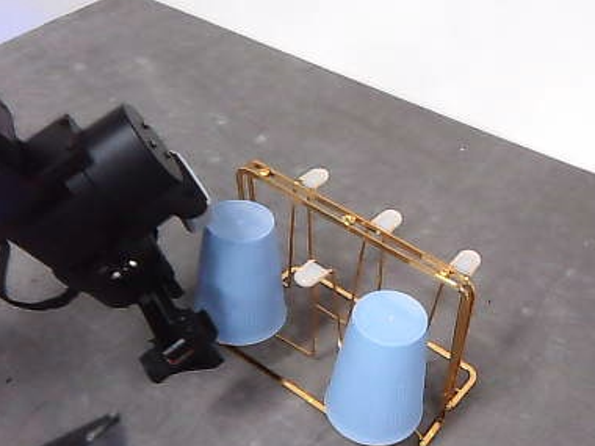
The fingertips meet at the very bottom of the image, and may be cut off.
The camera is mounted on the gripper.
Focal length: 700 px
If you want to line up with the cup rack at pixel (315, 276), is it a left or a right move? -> left
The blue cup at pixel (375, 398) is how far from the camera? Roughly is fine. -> 53 centimeters
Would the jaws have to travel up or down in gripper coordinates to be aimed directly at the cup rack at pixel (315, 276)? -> down
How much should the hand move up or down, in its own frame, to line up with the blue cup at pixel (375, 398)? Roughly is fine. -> down: 19 centimeters
